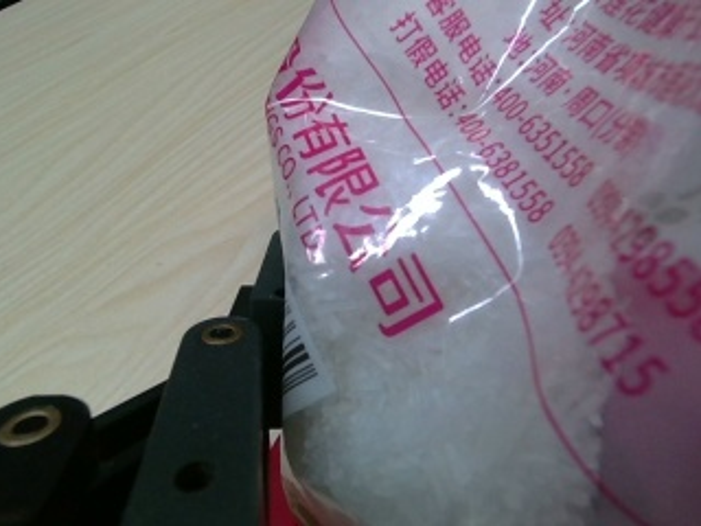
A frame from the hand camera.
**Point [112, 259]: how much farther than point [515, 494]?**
6.3 inches farther.

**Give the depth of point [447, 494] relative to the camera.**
Point [447, 494] sits about 2.5 inches away.

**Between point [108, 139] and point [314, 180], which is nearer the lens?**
It's point [314, 180].

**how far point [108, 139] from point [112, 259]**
Looks like 3.6 inches.

